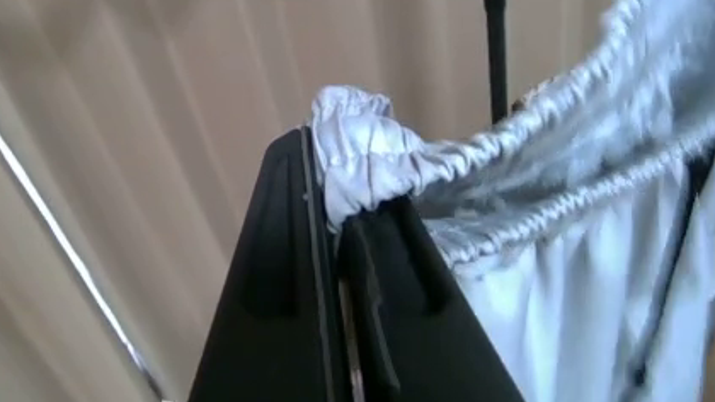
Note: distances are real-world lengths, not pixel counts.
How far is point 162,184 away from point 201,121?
114 millimetres

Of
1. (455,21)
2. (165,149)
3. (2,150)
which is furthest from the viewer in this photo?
(455,21)

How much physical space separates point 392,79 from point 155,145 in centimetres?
45.0

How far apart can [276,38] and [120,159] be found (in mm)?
298

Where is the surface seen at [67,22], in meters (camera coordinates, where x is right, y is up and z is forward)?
(-0.362, 0.223, 0.639)

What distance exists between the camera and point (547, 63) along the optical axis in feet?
4.201

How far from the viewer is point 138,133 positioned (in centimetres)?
76.0

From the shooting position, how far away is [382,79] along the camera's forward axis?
3.293 feet

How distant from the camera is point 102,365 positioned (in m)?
0.895

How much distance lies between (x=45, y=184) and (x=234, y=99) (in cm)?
30.0

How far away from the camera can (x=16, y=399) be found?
0.809 m

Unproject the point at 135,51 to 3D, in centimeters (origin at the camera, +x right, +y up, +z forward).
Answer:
(-29.9, 20.2, 70.6)

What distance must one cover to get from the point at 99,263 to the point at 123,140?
20.1 cm

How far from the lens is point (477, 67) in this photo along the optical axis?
113.5 cm

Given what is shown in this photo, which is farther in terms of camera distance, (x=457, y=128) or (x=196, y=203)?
(x=457, y=128)

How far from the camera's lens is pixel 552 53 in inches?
50.26

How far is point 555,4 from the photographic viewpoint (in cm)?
120.1

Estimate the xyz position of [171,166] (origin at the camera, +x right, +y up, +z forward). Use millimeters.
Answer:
(-284, 54, 812)

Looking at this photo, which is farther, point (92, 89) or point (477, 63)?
point (477, 63)

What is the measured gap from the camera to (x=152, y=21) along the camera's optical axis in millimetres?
704

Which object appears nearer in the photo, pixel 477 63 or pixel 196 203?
pixel 196 203

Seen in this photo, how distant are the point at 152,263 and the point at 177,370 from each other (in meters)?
0.249

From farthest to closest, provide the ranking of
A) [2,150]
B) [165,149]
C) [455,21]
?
[455,21] > [165,149] > [2,150]
